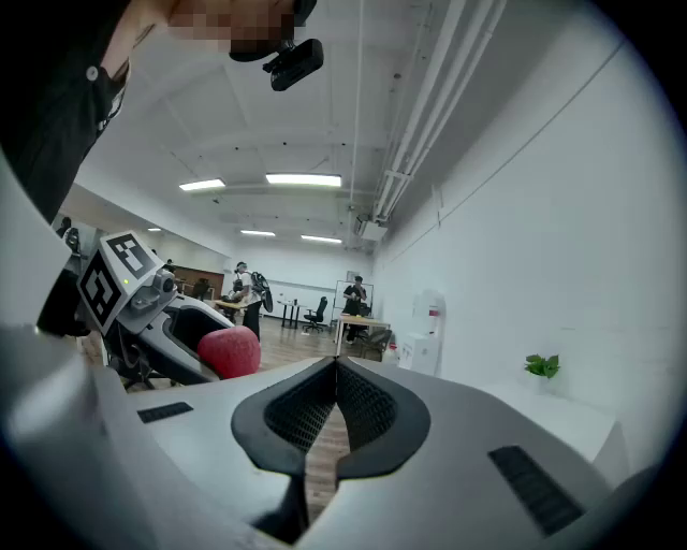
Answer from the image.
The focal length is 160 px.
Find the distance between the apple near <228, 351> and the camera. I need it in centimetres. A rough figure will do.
14 cm.
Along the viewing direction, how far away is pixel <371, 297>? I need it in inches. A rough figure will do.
Estimated at 198 in.
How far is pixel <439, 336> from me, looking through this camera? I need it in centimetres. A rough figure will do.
Estimated at 146 cm.
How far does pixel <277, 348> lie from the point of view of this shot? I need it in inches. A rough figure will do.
The camera is 114 in from pixel <277, 348>.
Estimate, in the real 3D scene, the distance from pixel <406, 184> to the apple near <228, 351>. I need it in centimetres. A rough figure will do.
Roughly 250 cm in a straight line.
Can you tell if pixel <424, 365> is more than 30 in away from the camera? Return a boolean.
true
